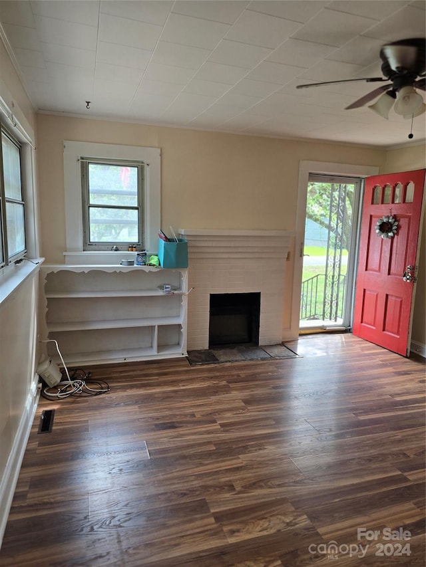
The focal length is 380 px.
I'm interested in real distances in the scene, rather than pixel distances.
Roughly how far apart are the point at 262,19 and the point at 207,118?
74.1 inches

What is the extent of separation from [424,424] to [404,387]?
673 millimetres

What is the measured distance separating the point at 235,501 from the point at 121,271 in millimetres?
2497

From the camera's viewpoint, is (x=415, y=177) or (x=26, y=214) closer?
(x=26, y=214)

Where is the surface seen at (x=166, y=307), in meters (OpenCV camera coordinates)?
(-0.52, 0.27, 4.25)

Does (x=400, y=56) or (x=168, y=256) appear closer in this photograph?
(x=400, y=56)

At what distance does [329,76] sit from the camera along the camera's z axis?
2.54 m

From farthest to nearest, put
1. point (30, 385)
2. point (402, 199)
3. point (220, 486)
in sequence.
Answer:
1. point (402, 199)
2. point (30, 385)
3. point (220, 486)

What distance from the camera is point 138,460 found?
2.33m

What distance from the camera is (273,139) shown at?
435 cm

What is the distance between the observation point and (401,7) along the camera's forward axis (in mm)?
1691

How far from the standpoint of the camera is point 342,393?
3.34m

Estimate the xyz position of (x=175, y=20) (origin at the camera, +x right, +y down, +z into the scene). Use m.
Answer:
(-0.19, -1.31, 1.88)

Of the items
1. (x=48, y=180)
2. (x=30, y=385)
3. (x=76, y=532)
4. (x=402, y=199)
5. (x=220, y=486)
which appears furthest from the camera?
(x=402, y=199)

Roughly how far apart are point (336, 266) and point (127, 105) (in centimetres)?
338

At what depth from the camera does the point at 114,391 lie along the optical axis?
3268 mm

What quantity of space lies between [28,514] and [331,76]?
10.4 feet

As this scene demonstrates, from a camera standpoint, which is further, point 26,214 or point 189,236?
point 189,236

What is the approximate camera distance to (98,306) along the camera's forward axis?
157 inches

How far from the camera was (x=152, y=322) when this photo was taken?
13.0 ft

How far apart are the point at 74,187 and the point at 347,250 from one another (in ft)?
11.7

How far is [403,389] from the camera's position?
3457 millimetres

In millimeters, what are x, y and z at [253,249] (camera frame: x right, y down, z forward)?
(466, -393, 4359)
